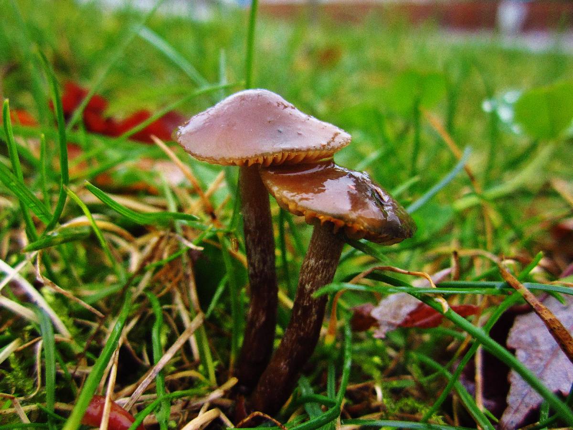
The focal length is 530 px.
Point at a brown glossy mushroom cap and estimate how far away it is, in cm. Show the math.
Position in the image: (258, 132)
Endpoints: (177, 131), (349, 135)
Apparent size = √((349 − 177)² + (135 − 131)²) = 172 px
Real size ≈ 2.6 cm
Depth = focal length × real size ÷ apparent size = 530 × 2.6 ÷ 172 = 8.0 cm
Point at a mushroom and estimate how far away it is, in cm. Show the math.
Position in the image: (249, 149)
Endpoints: (247, 392), (259, 89)
Apparent size = √((259 − 247)² + (392 − 89)²) = 303 px
Real size ≈ 4.8 cm
Depth = focal length × real size ÷ apparent size = 530 × 4.8 ÷ 303 = 8.4 cm
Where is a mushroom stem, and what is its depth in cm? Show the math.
Position in the image: (257, 280)
Endpoints: (249, 392), (257, 165)
Apparent size = √((257 − 249)² + (392 − 165)²) = 227 px
Real size ≈ 4.0 cm
Depth = focal length × real size ÷ apparent size = 530 × 4.0 ÷ 227 = 9.3 cm
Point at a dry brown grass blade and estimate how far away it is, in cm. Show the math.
Position in the image: (165, 360)
Endpoints: (125, 407), (203, 314)
Apparent size = √((203 − 125)² + (407 − 314)²) = 121 px
Real size ≈ 2.0 cm
Depth = focal length × real size ÷ apparent size = 530 × 2.0 ÷ 121 = 8.8 cm
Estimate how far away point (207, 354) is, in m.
0.097
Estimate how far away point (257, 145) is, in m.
0.078
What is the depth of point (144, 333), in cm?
10.1
